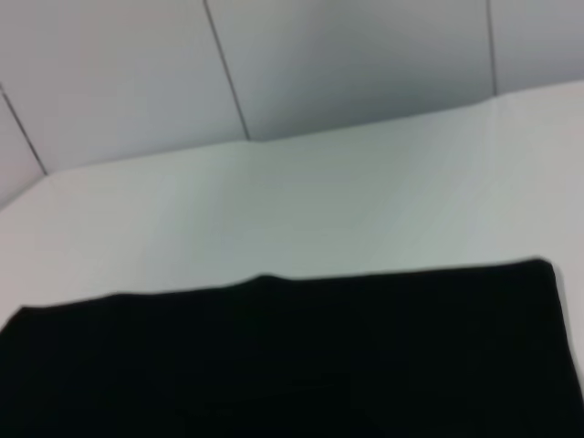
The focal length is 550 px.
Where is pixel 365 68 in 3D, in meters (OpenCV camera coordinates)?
(0.098, -0.219, 0.801)

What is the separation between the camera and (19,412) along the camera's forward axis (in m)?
0.450

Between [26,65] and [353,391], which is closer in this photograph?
[353,391]

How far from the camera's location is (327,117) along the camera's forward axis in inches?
33.52

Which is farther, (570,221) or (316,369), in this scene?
(570,221)

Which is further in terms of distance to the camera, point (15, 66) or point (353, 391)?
point (15, 66)

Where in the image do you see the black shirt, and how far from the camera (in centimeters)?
(292,356), 42.3 centimeters

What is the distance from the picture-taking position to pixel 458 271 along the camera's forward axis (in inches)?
18.13

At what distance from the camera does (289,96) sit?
2.775ft

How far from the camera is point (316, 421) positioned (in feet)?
1.189

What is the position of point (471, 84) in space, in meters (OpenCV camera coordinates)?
(0.245, -0.192, 0.784)

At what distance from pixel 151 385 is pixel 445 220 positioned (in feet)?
1.000

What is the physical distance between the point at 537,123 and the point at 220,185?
412mm

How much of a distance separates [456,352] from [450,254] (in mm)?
124

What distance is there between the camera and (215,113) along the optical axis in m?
0.889

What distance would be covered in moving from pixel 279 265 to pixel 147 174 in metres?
0.423

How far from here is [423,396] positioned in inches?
14.05

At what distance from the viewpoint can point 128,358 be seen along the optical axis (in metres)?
0.476
